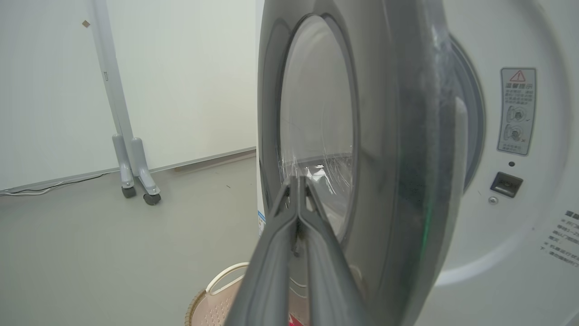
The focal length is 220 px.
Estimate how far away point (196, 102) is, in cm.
108.4
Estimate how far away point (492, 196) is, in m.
0.228
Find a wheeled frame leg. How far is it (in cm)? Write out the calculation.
Location: (127, 182)
Opposite edges: (118, 133), (129, 197)
Apparent span = sqrt((129 - 118)^2 + (197 - 133)^2) = 65 px
True span ≈ 27.8 cm
Distance from the camera = focal length * true span / apparent span = 220 * 27.8 / 65 = 94.1 cm
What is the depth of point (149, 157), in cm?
103.4
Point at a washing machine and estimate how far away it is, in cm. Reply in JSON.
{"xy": [469, 252], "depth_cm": 24.9}
